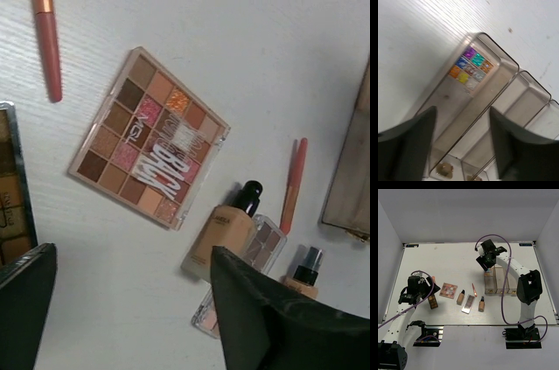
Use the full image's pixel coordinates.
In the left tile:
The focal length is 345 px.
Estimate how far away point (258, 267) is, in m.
0.36
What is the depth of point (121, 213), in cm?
26.9
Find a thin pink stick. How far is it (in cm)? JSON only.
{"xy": [294, 184], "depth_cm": 36.1}
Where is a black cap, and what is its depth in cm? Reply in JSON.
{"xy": [249, 197], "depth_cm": 30.8}
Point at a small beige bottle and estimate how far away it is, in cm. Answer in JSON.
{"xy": [302, 273], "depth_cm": 38.2}
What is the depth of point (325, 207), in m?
0.41
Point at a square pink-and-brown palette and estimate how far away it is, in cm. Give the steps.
Position in the image: (150, 137)
Opposite edges: (121, 202), (184, 85)
Span in the image = √((184 − 121)² + (202 − 85)²) = 133 px
Real span ≈ 10.3 cm
Distance = focal length × real span / span in the image = 345 × 10.3 / 133 = 26.7 cm
